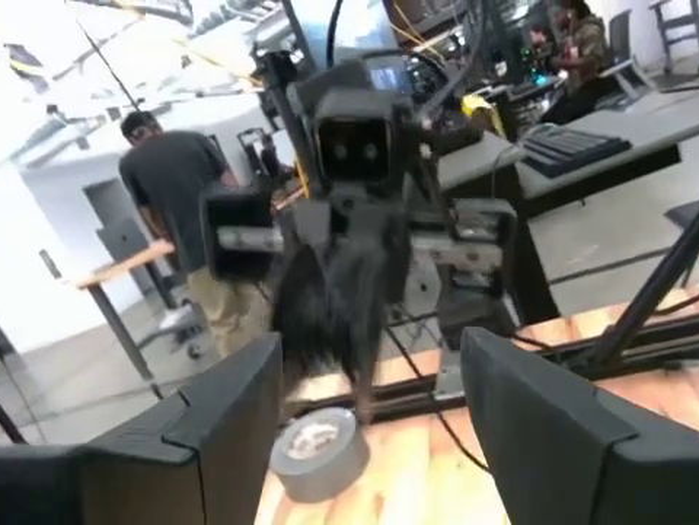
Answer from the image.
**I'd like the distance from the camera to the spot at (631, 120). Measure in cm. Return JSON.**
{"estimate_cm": 110.2}

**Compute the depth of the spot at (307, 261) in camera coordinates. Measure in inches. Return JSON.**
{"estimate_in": 9.3}

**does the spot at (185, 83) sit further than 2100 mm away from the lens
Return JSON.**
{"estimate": true}

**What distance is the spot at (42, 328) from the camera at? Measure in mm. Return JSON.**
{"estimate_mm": 4649}

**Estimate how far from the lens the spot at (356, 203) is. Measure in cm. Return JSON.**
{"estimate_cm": 27.1}

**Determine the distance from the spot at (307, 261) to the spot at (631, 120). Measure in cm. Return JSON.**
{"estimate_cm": 114.4}

